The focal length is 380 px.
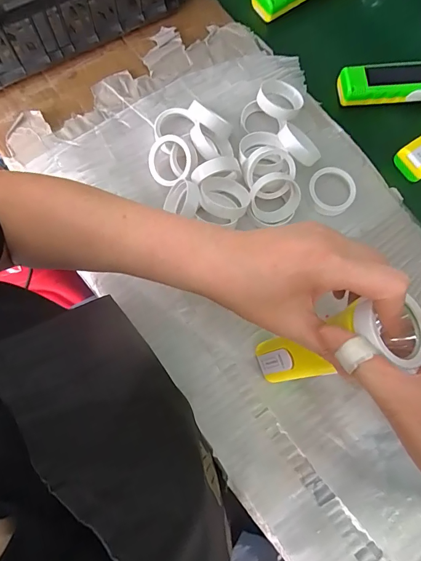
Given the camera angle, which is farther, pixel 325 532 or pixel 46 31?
pixel 46 31

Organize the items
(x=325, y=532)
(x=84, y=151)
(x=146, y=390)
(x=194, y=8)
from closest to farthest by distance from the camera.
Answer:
(x=146, y=390), (x=325, y=532), (x=84, y=151), (x=194, y=8)

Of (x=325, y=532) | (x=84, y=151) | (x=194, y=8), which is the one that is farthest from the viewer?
(x=194, y=8)

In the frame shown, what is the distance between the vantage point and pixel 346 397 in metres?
0.380

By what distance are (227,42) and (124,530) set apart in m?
0.500

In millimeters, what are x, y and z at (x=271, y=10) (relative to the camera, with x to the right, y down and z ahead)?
(73, -325, 456)

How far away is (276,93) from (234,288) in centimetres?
31.1

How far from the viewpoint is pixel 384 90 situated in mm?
429

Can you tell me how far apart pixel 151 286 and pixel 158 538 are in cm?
24.8

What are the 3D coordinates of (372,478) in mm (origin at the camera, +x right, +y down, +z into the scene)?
(155, 190, 364)

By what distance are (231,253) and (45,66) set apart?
1.174ft

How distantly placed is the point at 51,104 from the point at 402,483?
0.544 m

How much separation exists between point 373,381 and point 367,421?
0.622 feet

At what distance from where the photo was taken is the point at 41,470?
0.540ft

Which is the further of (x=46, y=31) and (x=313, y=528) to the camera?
(x=46, y=31)

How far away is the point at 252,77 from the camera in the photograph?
45.0cm

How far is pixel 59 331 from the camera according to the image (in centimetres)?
22.1

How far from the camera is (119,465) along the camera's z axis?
0.632 feet

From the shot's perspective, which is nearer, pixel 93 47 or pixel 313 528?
pixel 313 528

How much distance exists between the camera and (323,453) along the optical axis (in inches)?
14.51

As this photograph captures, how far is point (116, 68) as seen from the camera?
44.9 centimetres

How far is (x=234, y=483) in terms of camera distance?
1.193 ft

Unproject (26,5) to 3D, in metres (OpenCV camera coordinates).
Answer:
(-0.182, -0.271, 0.373)
